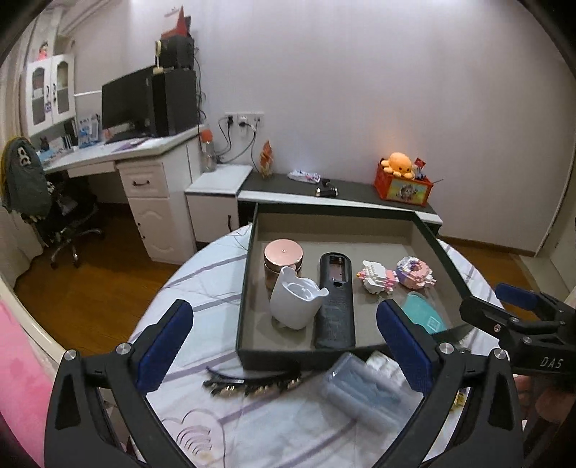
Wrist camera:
<question>I need to know which of the point at (424,252) and the point at (228,387) is farther from the camera.</question>
<answer>point at (424,252)</answer>
<question>is the point at (256,287) behind the point at (108,330) depth-wise
Answer yes or no.</question>
<answer>no</answer>
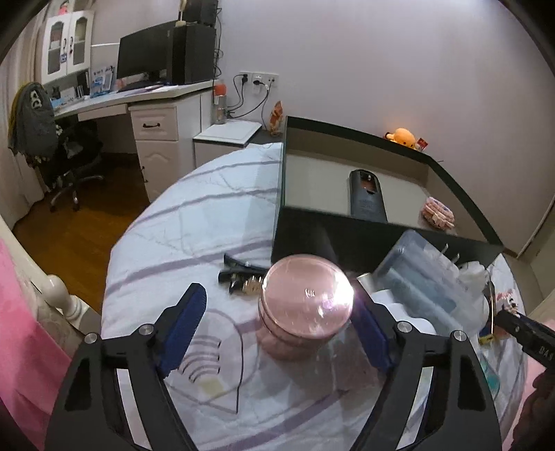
<question>I need to know which of the point at (319,84) and the point at (455,228) is farther from the camera.</question>
<answer>point at (319,84)</answer>
<question>is the point at (409,364) behind the point at (334,97) depth-wise
Answer yes or no.</question>
<answer>no</answer>
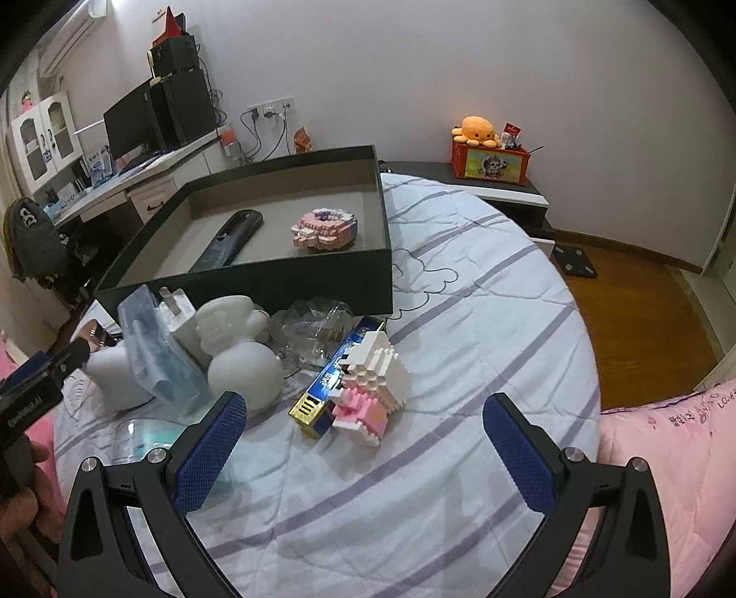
<question>I need to know which of the point at (534,480) and the point at (360,442) is farther from the camera.</question>
<answer>point at (360,442)</answer>
<question>is the point at (582,416) behind the point at (497,430) depth-wise
Answer yes or no.</question>
<answer>yes</answer>
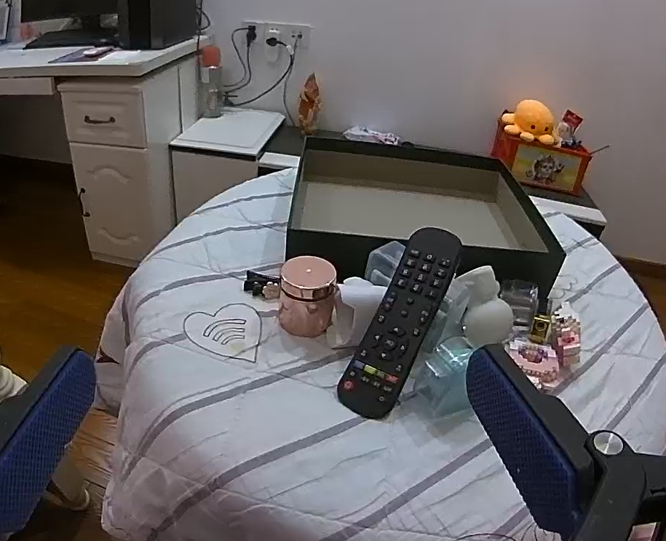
<question>I need to know which of the point at (130,494) and the point at (646,142) is farther from the camera.</question>
<answer>point at (646,142)</answer>
<question>is the point at (51,194) behind the point at (351,203) depth-wise
Answer yes or no.</question>
<answer>yes</answer>
